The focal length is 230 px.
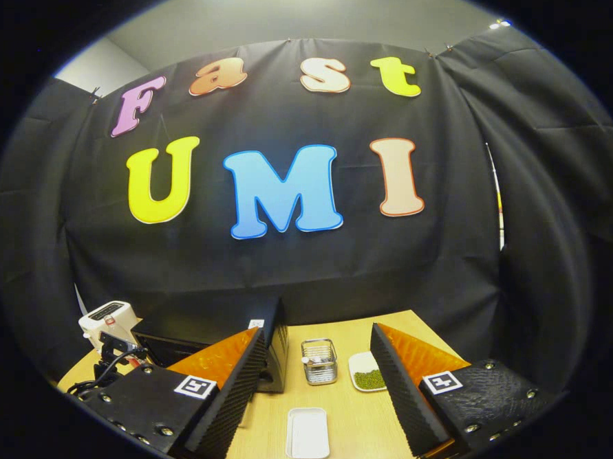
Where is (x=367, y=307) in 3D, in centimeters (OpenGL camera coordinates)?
(20.0, -29.3, -67.0)

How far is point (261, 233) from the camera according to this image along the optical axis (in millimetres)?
643

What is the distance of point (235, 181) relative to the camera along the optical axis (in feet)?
2.059

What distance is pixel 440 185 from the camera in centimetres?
64.5

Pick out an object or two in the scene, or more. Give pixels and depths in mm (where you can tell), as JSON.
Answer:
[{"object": "tray", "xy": [307, 431]}, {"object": "oven", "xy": [208, 323], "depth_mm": 386}]

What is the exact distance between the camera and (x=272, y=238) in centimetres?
64.5

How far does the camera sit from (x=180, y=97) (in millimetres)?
579

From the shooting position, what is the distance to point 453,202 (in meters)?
0.632

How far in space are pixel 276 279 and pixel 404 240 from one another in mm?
428

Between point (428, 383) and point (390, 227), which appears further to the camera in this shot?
point (390, 227)

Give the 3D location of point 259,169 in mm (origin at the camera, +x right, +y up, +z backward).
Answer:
(-143, 205, -629)

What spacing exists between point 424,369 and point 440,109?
92.9 centimetres

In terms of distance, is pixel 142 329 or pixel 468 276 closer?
pixel 142 329

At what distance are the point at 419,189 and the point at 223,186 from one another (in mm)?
625

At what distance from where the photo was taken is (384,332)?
11.8cm

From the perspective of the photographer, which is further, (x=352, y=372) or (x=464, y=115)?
(x=464, y=115)

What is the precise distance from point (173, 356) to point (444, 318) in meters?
0.862

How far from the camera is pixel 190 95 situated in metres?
0.583
